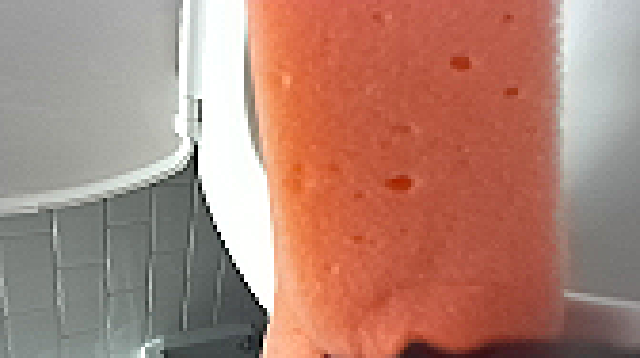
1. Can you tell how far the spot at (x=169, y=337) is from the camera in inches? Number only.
32.3
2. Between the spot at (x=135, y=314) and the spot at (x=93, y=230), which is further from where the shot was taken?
spot at (x=135, y=314)
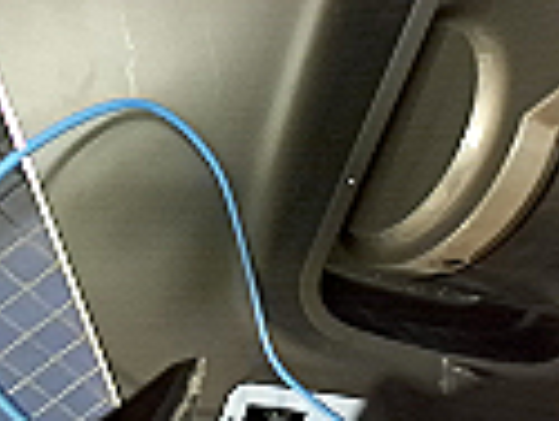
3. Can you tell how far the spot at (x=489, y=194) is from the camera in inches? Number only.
5.7
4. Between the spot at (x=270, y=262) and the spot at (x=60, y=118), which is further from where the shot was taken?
spot at (x=270, y=262)
